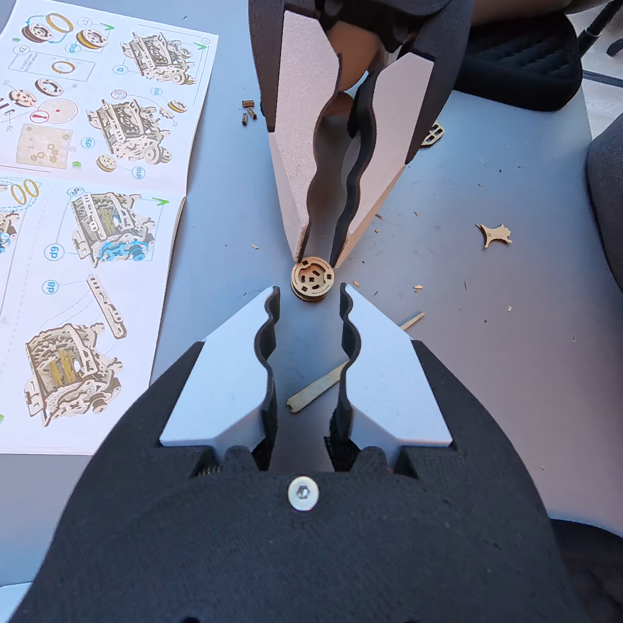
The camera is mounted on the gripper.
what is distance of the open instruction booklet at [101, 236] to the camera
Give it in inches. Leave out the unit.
6.0

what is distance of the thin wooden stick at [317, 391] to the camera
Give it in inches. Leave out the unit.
5.9

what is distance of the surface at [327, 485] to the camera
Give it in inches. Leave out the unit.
2.0

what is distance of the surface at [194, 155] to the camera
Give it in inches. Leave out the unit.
7.1

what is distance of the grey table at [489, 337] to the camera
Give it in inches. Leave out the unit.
7.0

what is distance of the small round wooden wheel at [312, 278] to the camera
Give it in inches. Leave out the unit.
6.5

